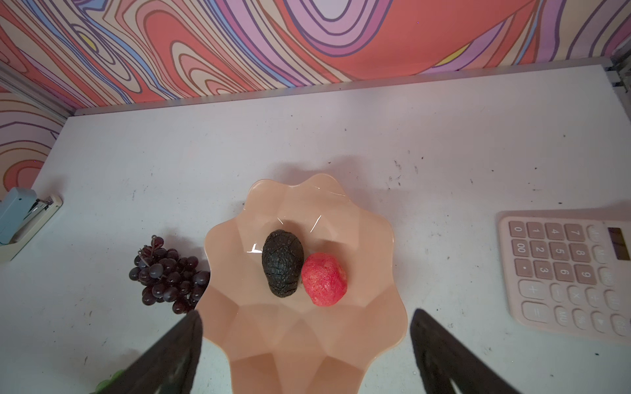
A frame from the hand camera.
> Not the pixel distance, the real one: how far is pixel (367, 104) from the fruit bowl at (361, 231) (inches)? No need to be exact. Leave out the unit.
10
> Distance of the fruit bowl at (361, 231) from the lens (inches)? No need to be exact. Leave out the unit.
12
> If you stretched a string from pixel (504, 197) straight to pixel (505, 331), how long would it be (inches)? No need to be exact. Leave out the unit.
6
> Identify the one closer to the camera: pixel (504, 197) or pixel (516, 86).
pixel (504, 197)
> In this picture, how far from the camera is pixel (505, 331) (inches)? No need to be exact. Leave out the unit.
10
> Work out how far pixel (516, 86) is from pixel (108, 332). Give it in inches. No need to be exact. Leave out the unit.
30
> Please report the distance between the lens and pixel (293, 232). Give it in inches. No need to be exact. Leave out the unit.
13
